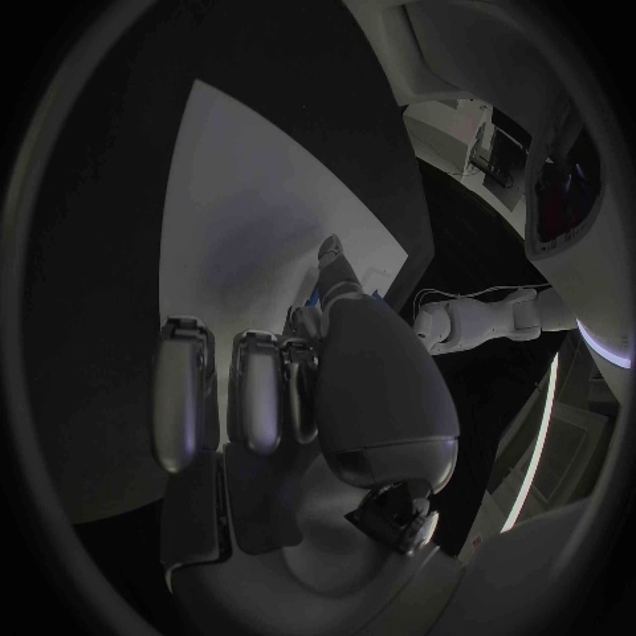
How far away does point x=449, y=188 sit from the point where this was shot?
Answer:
Estimated at 95.8 cm.
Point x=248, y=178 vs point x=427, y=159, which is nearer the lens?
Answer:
Point x=248, y=178 is closest.
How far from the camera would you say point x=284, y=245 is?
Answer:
Depth: 12.3 cm.
